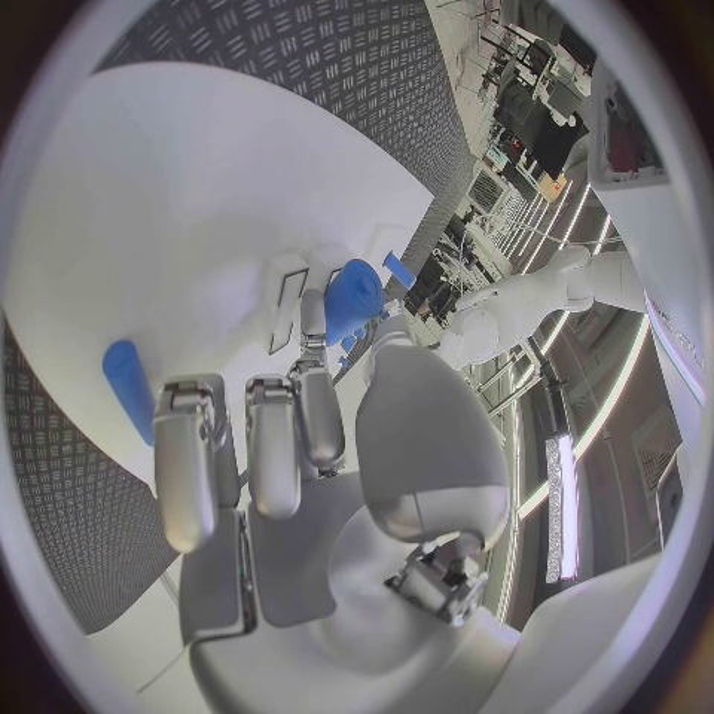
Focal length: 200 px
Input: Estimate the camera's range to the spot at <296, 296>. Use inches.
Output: About 4.8 in.
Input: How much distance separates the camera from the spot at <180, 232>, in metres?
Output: About 0.051 m.
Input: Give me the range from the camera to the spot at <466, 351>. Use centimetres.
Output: About 31.9 cm.
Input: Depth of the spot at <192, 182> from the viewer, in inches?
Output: About 1.8 in.
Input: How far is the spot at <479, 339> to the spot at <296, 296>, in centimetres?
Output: About 32.4 cm.
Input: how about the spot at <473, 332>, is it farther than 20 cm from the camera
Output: Yes.
